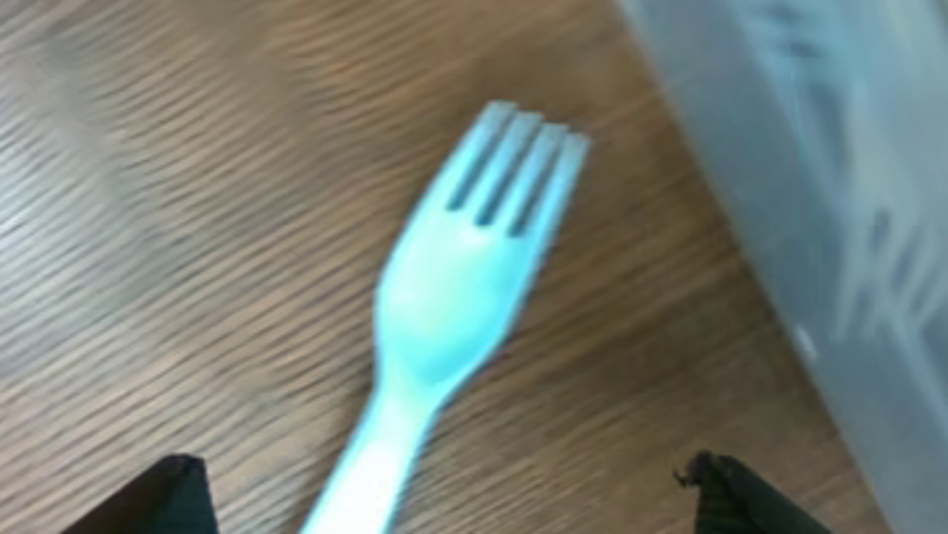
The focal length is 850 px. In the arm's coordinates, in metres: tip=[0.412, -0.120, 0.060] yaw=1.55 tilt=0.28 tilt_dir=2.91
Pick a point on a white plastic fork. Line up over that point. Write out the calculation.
White plastic fork: pixel (475, 236)
Spot straight below the gripper: (432, 310)
Error right in the picture ≈ 0.009 m
Error up in the picture ≈ 0.014 m
Picture right, in the arm's axes = (cos(yaw), sin(yaw)) = (cos(1.55), sin(1.55)) = (0.021, 1.000)
Picture up, in the arm's axes = (-sin(yaw), cos(yaw)) = (-1.000, 0.021)
Move = error right × picture right + error up × picture up = 0.009 × (0.021, 1.000) + 0.014 × (-1.000, 0.021) = (-0.014, 0.009) m
Target = tip + move = (0.412, -0.120) + (-0.014, 0.009) = (0.398, -0.111) m
Distance to move = √((-0.014)² + 0.009²) = 0.017 m
Lined up to begin with (within 0.02 m)? 0.017 < 0.02, so yes
